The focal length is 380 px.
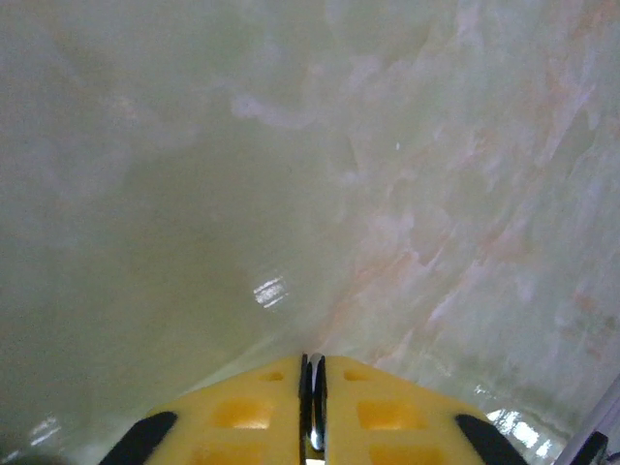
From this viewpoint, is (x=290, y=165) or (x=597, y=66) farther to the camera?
(x=597, y=66)

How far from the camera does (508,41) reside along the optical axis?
13.3 cm

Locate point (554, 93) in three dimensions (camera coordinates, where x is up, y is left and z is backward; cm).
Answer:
(6.0, -10.5, -16.2)

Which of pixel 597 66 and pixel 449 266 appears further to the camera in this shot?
pixel 597 66

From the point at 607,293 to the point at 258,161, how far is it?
315 mm

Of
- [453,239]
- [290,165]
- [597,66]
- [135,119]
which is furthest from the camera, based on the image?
[597,66]

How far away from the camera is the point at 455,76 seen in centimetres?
12.2

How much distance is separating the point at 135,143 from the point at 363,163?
0.198 ft

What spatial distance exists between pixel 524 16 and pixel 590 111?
0.271 feet

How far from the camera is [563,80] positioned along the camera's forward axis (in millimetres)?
164

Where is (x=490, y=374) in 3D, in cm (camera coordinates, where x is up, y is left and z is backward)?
(-7.4, -9.4, -19.6)

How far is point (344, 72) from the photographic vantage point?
96 millimetres

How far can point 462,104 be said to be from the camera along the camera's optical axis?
127 millimetres

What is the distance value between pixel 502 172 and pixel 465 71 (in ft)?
0.161

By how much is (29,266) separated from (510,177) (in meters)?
0.164

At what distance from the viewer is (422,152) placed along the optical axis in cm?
12.2

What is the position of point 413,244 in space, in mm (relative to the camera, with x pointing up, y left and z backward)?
(-4, -35, -131)

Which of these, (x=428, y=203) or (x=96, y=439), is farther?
(x=428, y=203)

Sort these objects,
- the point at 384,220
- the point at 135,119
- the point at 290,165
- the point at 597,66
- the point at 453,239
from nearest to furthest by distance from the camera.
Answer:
the point at 135,119 → the point at 290,165 → the point at 384,220 → the point at 453,239 → the point at 597,66

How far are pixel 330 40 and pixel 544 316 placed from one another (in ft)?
0.684

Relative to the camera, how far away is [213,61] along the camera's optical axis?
3.05 inches

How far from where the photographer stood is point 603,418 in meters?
0.388

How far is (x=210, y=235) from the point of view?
0.087 metres
